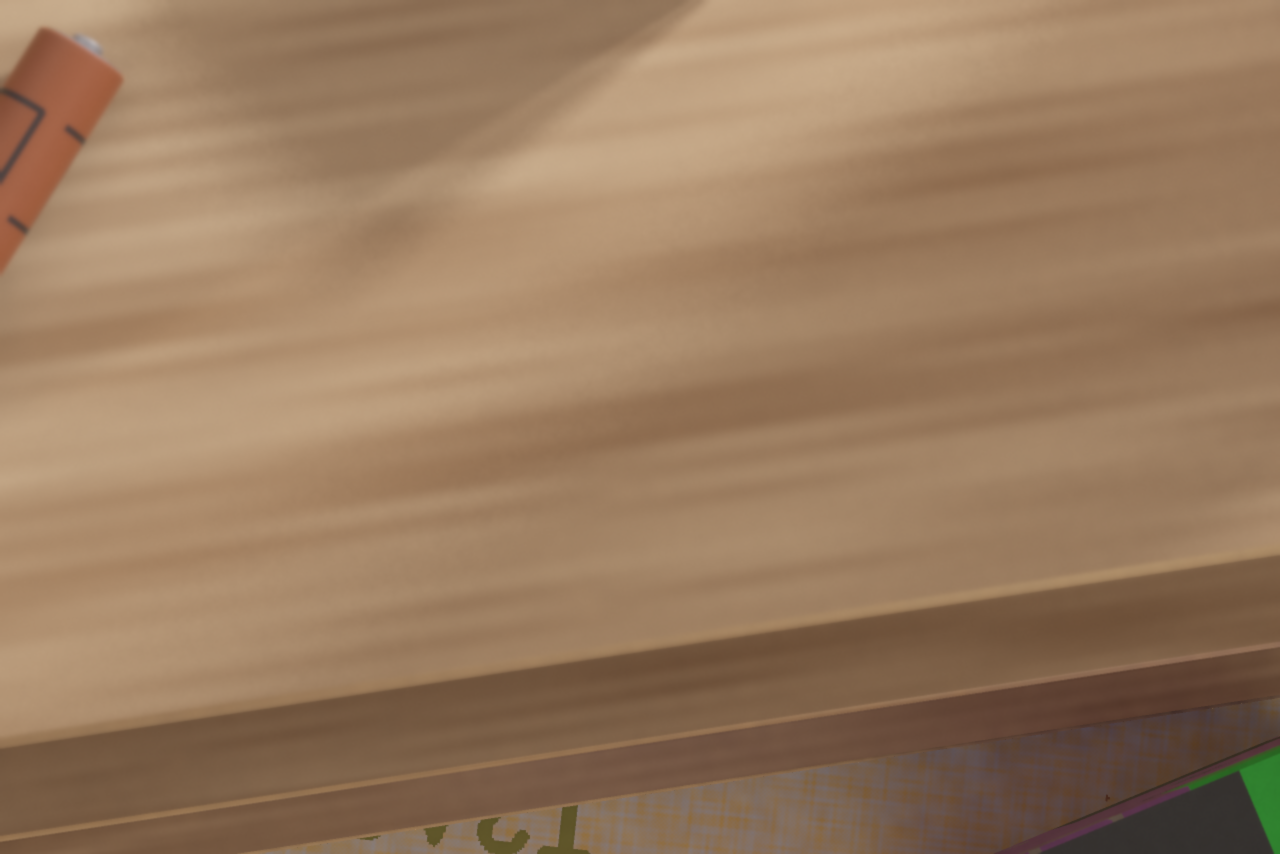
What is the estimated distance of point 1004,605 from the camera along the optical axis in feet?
2.390

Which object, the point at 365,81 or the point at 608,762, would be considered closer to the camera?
the point at 365,81

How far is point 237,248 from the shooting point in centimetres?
51.4

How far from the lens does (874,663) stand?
0.727 m

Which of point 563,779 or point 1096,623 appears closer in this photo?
point 1096,623

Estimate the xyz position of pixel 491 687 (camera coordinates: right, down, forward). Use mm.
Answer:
(-22, 39, 725)

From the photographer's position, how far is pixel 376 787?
93.9 cm

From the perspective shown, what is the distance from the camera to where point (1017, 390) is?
1.688 feet

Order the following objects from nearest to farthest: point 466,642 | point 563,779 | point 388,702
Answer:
point 466,642 < point 388,702 < point 563,779

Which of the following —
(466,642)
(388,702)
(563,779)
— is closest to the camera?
(466,642)

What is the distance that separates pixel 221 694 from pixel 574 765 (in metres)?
0.434

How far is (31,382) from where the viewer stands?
0.512m

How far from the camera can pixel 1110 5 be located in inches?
20.45

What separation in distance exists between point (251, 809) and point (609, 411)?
437 millimetres

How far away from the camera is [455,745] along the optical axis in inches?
28.51

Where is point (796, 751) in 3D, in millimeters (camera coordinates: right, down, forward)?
(30, 63, 941)

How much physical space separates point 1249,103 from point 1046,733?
0.451 metres

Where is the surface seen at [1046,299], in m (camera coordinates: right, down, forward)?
(0.043, -0.014, 0.516)

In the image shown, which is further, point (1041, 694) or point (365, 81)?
point (1041, 694)

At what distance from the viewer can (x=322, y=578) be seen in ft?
1.675

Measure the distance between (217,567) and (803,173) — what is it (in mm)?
75

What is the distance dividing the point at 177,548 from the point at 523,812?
44.6 cm
